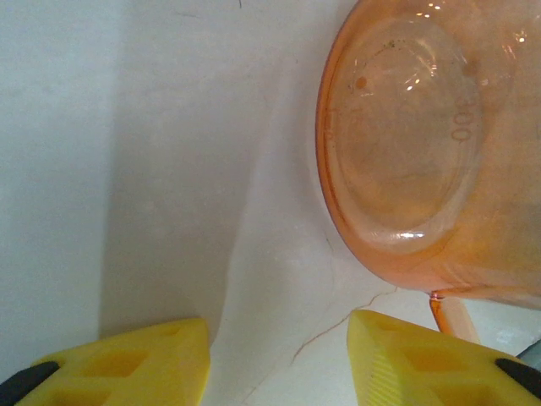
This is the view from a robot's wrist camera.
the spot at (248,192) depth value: 9 cm
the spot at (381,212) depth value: 12 cm
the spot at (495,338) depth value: 17 cm
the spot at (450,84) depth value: 13 cm
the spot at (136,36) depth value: 8 cm
